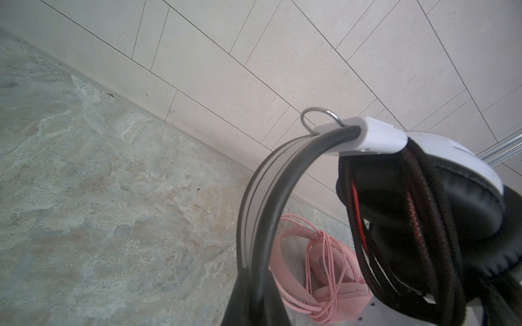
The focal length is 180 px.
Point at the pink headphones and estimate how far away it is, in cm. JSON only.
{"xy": [336, 302], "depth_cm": 30.5}
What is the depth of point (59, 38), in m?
0.35
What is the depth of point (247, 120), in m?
0.47
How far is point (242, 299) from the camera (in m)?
0.07
